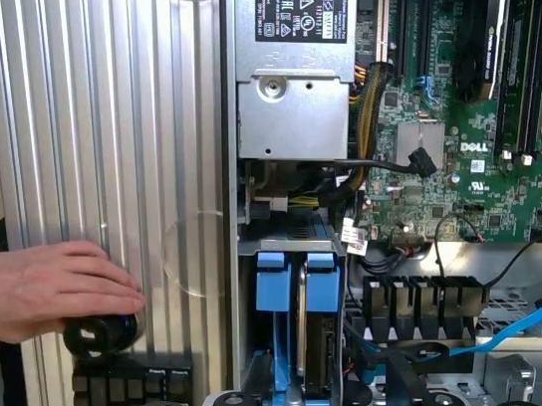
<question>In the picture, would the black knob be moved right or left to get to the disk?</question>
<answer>right</answer>
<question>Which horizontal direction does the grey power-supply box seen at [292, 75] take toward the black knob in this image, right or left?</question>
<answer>left</answer>
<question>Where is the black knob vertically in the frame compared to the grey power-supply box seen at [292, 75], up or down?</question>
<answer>down</answer>
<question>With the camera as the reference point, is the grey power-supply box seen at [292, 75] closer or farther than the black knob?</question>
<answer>closer</answer>
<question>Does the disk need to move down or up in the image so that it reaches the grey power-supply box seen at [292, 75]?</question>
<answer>up</answer>
